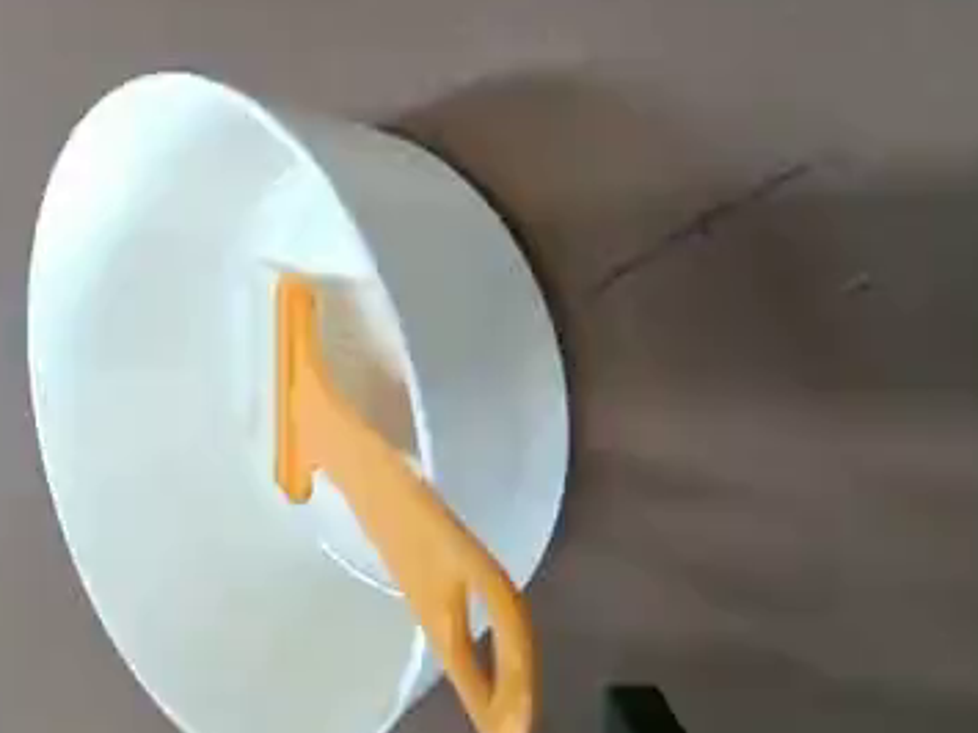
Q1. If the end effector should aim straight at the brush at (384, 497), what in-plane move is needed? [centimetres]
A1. 1.2cm to the right and 3.2cm up

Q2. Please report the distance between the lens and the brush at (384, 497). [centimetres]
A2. 14.3cm

